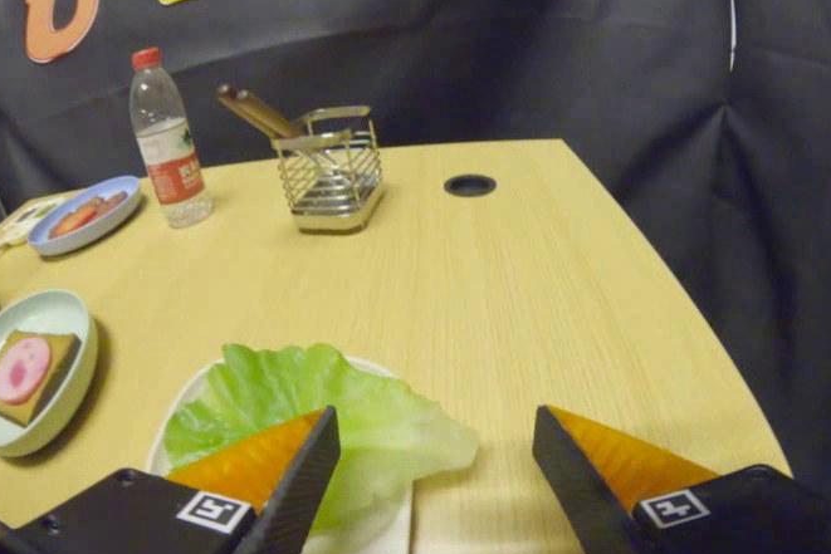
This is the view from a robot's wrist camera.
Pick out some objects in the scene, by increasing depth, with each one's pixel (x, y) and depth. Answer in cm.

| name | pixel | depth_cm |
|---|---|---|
| plastic water bottle | [159, 118] | 33.1 |
| metal wire basket | [331, 173] | 37.7 |

